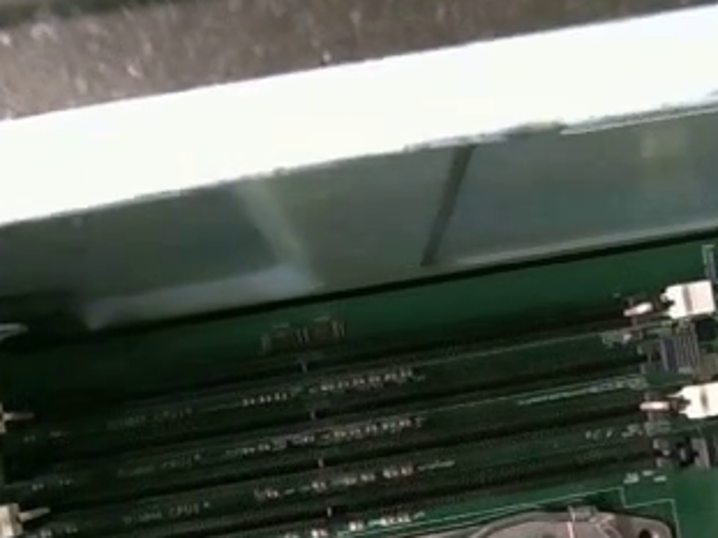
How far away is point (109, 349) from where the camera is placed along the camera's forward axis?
0.198 m

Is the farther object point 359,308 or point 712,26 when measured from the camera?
point 359,308

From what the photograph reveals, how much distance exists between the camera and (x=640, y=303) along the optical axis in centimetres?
19.0

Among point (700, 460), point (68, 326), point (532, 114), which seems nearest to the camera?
point (532, 114)

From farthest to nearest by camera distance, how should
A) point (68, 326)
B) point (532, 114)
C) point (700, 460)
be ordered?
point (68, 326) > point (700, 460) > point (532, 114)

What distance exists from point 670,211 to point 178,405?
0.353 feet

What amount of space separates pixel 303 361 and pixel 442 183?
89 millimetres

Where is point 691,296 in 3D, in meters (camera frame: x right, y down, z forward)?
(0.066, 0.005, 0.179)

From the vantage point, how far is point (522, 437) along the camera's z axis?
0.624 ft

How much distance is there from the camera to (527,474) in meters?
0.189

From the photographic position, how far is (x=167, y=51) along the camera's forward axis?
51 mm

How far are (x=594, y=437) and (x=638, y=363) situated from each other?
0.018 meters

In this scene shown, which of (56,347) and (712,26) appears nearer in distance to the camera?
(712,26)

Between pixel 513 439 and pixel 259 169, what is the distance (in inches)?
5.95

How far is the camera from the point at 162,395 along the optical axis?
194 mm

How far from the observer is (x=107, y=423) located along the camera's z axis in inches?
7.66

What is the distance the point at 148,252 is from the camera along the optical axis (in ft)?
0.512

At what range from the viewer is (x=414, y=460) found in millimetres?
191

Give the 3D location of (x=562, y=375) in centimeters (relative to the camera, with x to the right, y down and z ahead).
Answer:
(4.3, 2.3, 19.2)

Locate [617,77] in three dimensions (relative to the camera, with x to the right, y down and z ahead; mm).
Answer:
(14, -10, 50)

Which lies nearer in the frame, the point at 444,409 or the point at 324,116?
the point at 324,116

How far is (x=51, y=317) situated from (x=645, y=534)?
13.3 centimetres

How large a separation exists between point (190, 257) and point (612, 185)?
0.074m
